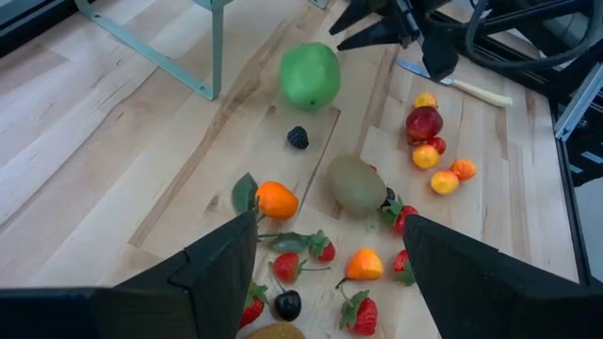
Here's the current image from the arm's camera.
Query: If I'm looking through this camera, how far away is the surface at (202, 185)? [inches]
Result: 12.3
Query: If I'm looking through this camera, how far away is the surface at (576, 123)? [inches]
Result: 20.6
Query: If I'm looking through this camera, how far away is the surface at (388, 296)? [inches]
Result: 12.1
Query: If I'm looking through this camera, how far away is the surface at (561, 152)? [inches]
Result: 20.0
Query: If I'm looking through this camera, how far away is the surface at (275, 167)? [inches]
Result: 13.7
